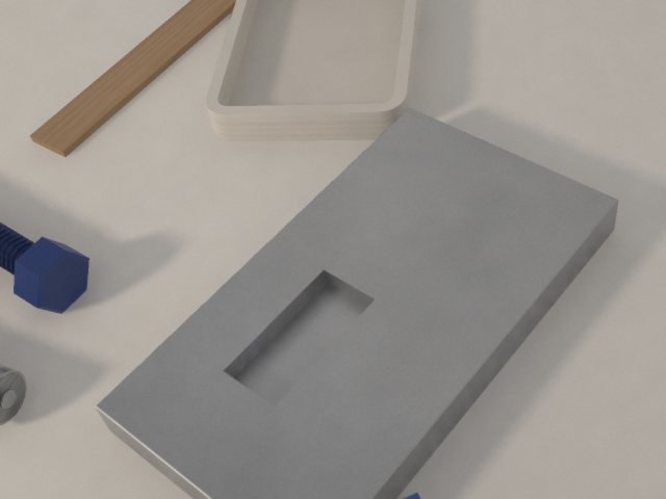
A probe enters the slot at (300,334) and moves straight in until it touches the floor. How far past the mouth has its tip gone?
0.3 in

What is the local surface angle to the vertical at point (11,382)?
0°

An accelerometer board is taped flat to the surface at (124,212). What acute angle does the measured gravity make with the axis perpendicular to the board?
0°

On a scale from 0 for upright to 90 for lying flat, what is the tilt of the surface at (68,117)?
90°

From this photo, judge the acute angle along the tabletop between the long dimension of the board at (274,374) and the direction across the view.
50°

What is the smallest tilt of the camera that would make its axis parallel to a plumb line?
41°

